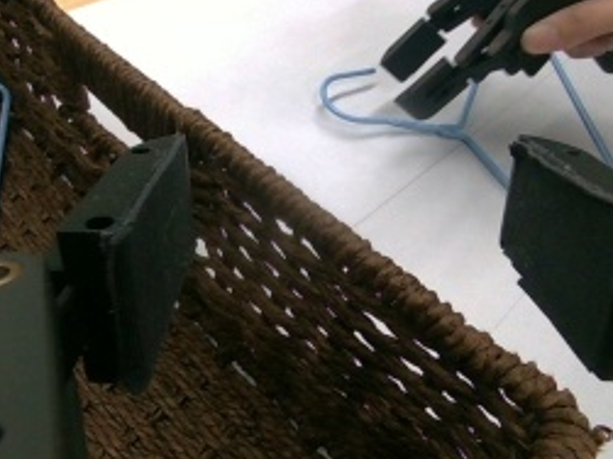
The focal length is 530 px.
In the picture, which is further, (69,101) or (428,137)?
(428,137)

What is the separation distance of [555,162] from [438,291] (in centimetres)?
18.7

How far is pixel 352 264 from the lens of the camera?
0.145 meters

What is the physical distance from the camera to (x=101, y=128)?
246mm

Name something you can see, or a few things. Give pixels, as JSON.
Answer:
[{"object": "hanger", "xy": [409, 123]}]

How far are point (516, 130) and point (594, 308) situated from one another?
0.314 metres

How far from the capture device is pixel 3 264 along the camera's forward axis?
78 mm

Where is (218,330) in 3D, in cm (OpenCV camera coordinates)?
(-3.9, 4.5, 23.9)

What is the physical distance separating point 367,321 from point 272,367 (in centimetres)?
7.3

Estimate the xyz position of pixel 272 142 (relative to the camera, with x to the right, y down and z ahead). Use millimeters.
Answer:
(-22, -56, 340)

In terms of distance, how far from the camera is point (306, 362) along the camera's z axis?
187mm

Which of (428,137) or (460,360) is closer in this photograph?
(460,360)

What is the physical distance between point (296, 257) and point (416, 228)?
0.503ft

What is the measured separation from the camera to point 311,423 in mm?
215

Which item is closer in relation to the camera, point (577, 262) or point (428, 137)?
point (577, 262)

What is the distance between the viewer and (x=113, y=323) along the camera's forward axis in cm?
8.0

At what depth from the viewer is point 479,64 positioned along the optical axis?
0.295 m

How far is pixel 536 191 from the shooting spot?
0.101 m
